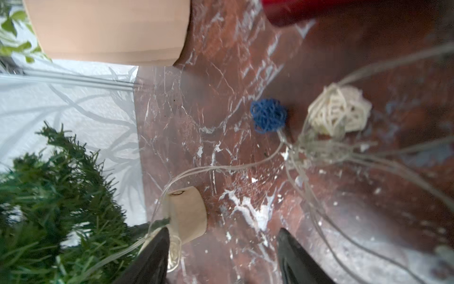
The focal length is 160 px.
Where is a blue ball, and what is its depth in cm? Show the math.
Location: (268, 113)
Endpoints: (253, 119), (286, 110)
Apparent size = sqrt((286 - 253)^2 + (119 - 110)^2) = 34 px
Physical size ≈ 2.7 cm
Distance from the camera = focal length * physical size / apparent size = 160 * 2.7 / 34 = 12.7 cm
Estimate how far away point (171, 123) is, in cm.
36.6
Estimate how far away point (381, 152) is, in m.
0.094
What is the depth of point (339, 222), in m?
0.112
